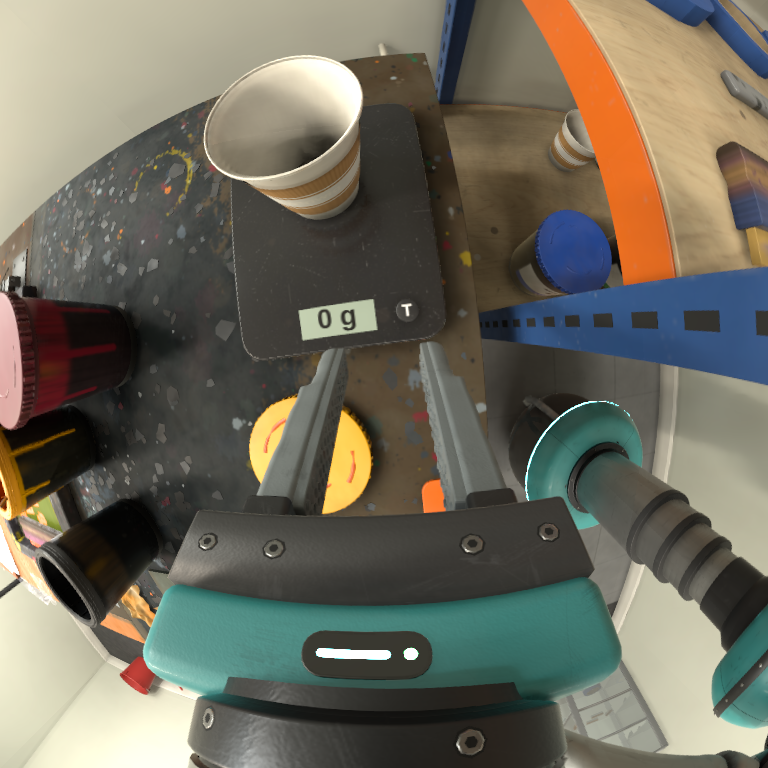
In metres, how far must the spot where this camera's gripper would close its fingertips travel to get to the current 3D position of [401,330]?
0.09

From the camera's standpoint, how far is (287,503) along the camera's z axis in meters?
0.08

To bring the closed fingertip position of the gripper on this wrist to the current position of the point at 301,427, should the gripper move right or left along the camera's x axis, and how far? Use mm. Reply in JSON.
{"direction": "left", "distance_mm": 27}

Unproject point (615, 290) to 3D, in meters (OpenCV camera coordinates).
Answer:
(0.123, -0.050, 0.141)

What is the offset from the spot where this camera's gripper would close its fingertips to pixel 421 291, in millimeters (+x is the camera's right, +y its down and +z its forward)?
(29, -59, 79)

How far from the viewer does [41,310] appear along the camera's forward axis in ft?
0.52

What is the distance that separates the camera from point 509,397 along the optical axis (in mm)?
1057

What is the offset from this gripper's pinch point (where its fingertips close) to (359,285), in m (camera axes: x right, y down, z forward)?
(-0.019, -0.064, 0.081)

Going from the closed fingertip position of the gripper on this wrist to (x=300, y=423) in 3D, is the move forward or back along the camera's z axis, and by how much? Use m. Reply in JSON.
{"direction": "back", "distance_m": 0.060}

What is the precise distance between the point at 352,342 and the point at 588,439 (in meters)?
0.67

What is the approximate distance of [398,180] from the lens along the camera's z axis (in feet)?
0.76

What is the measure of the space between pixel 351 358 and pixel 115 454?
323 mm

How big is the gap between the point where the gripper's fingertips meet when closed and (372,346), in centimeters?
10.8

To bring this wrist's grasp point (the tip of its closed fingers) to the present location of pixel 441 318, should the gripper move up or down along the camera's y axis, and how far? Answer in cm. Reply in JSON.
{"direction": "up", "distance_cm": 3.8}

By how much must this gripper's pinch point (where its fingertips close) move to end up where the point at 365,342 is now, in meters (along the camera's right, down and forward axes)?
(-0.014, -0.020, 0.087)

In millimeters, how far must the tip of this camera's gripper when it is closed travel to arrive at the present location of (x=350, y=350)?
112

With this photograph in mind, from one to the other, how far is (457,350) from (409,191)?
13.8cm

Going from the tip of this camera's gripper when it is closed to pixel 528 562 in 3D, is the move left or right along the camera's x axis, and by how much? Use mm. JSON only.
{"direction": "right", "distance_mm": 26}

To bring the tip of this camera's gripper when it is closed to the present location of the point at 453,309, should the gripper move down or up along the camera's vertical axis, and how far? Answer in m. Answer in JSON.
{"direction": "up", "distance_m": 0.050}

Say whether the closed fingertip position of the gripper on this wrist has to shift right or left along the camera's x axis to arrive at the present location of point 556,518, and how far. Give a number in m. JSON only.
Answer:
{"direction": "right", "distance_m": 0.034}
